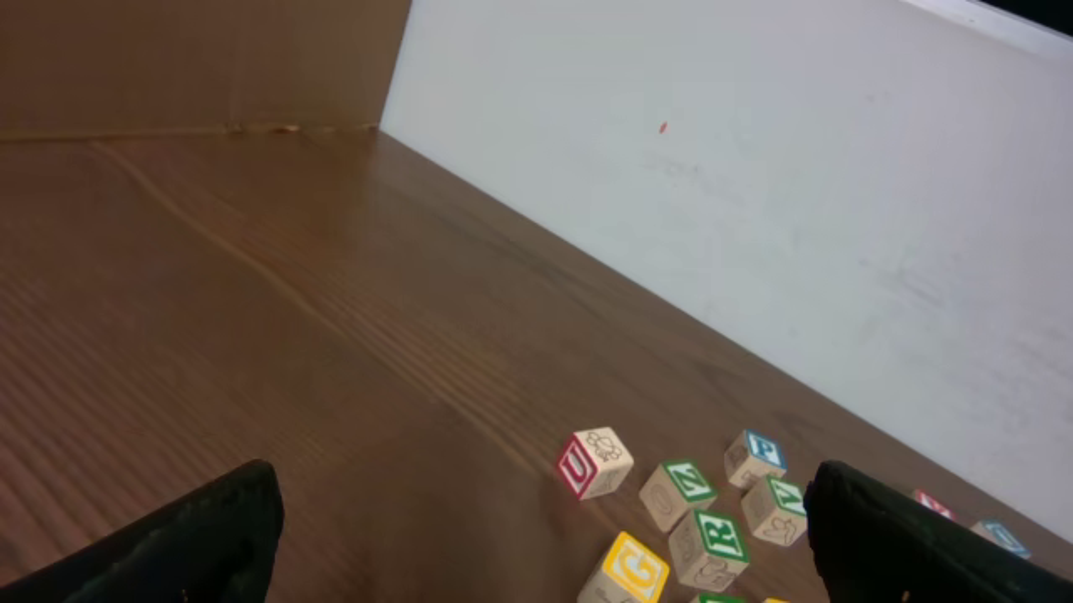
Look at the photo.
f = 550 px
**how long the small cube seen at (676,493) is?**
1.6 inches

